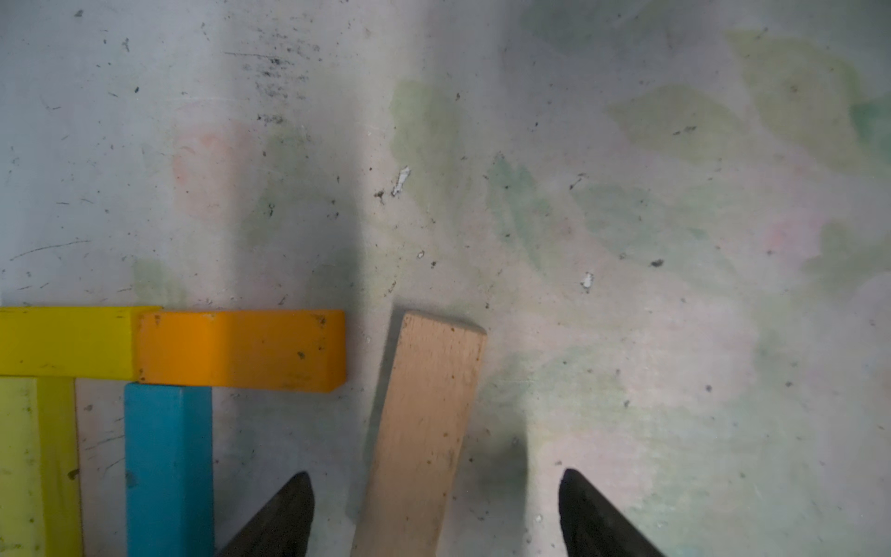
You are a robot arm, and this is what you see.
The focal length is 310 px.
<question>Check: the orange plank at 283,351 lies to the left of the end effector?</question>
<answer>yes</answer>
<question>Looking at the image, how far left or right of the fingertips is the yellow block at 81,327? In cm, please. Roughly is fine. Positive means right.</question>
<answer>-15</answer>
<question>How much higher or lower than the tool line is the orange plank at 283,351, as seen by the wrist camera? In cm, please. Roughly is fine. Positive means up.</question>
<answer>+2</answer>
<question>In the wrist cam, what up/down offset separates the end effector's pointing axis from the yellow block at 81,327? In cm, please. Roughly is fine. Use signs: + is up.</question>
<answer>+2</answer>
<question>If we only count the gripper's forward direction, how far is the yellow block at 81,327 from the fingertips? In cm, please. Roughly is fine.</question>
<answer>5</answer>
